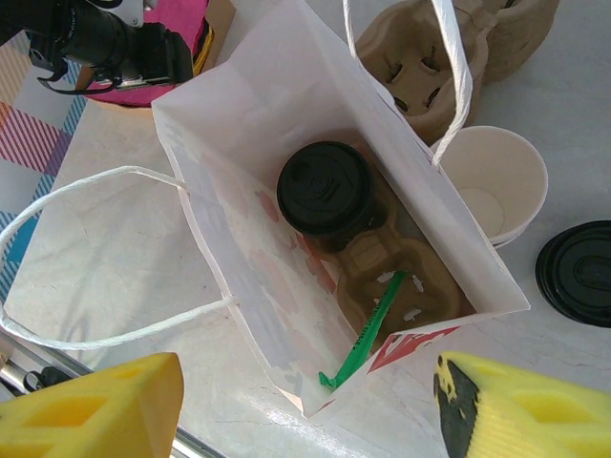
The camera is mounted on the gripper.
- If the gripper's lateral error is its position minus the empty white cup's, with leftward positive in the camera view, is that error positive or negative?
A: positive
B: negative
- A
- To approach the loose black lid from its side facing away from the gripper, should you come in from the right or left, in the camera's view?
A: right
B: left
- A
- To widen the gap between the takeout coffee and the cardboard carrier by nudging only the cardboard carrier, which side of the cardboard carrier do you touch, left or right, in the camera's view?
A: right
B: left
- B
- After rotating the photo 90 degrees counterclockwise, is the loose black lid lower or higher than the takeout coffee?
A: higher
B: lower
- A
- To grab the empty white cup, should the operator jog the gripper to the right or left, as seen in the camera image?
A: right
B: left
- A
